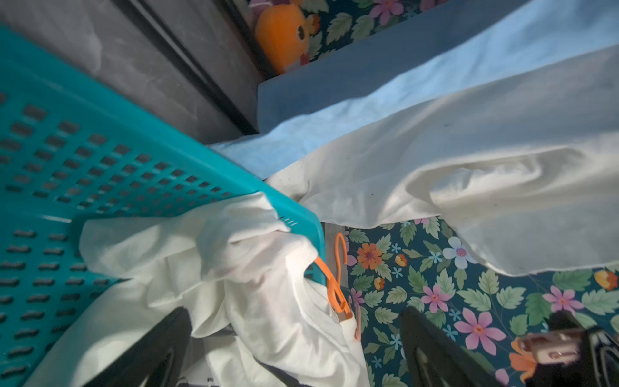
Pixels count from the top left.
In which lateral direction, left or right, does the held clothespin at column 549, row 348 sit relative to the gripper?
Right!
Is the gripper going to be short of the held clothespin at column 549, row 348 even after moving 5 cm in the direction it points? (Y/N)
Y.
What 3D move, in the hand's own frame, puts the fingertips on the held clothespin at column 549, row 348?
Right 27.7 cm, down 16.0 cm, forward 7.9 cm.
